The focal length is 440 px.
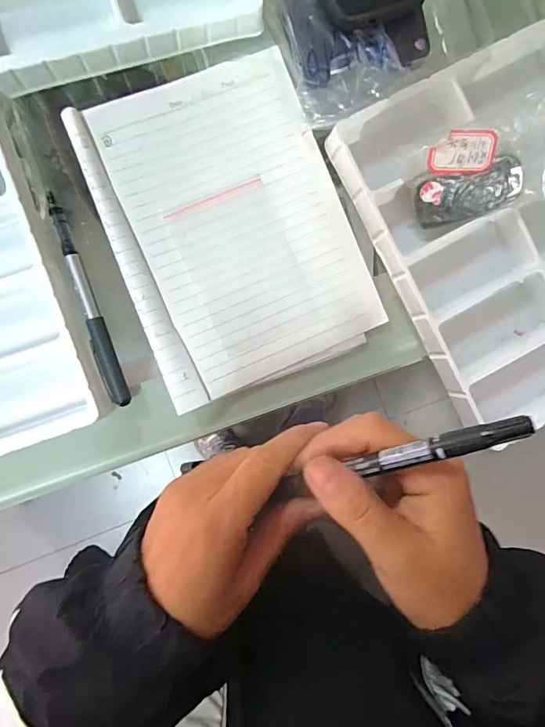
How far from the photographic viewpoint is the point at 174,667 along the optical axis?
196mm

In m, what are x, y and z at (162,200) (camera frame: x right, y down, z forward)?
(-0.072, -0.106, 0.291)

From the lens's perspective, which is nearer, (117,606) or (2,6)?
(117,606)

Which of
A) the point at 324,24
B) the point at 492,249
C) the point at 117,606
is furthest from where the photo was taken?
the point at 492,249

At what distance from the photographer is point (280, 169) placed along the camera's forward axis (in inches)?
11.77

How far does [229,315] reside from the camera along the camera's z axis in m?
0.30

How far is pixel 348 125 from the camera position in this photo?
0.932ft

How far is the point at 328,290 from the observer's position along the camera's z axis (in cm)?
30.7

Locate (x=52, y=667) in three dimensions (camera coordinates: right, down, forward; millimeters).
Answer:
(-96, 132, 193)

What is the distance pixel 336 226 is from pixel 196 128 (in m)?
0.11

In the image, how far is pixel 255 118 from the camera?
0.30m

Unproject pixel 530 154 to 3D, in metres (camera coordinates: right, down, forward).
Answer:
(0.156, -0.126, 0.268)

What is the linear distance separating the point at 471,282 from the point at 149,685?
0.992ft

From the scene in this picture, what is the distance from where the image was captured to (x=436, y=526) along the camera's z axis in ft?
0.60

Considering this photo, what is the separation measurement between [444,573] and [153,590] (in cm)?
12.5

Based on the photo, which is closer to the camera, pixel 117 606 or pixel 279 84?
pixel 117 606

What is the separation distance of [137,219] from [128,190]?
19mm

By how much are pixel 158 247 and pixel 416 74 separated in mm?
200

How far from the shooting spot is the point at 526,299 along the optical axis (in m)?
0.32

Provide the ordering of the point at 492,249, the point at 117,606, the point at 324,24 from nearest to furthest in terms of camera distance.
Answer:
the point at 117,606
the point at 324,24
the point at 492,249

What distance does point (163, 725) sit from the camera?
0.20 meters

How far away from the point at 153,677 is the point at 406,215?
0.30m
